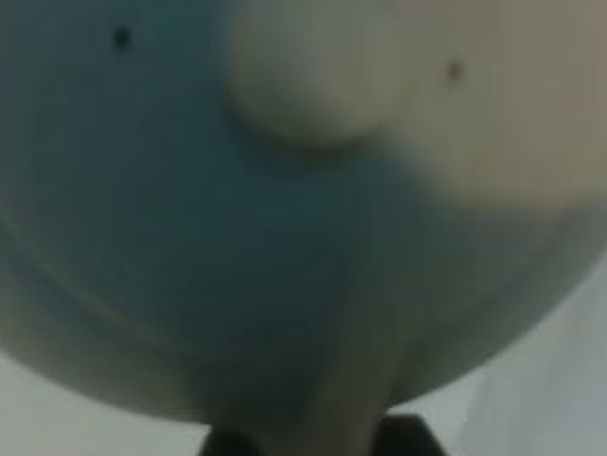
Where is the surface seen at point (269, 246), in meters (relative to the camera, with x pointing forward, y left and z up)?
(0.154, 0.005, -0.003)

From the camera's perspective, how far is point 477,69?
0.509 ft

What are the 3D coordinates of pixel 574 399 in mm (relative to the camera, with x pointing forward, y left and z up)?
(449, -105, -66)

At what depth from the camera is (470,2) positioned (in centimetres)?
15.4

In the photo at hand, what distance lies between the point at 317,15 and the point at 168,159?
2.8 centimetres

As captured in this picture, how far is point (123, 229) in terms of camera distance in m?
0.154

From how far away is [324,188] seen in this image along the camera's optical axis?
0.509ft

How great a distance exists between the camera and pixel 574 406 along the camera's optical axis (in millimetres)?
450

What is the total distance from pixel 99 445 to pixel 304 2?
0.596 ft

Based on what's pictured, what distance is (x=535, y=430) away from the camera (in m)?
0.464

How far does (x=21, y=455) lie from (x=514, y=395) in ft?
0.773

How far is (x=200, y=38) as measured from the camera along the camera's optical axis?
0.152 m

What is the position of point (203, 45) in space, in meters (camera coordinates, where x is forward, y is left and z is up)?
(0.152, 0.013, 0.025)

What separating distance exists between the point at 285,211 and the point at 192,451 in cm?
19.3

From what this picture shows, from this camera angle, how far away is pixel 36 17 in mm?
149

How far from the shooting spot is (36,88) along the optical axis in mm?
150
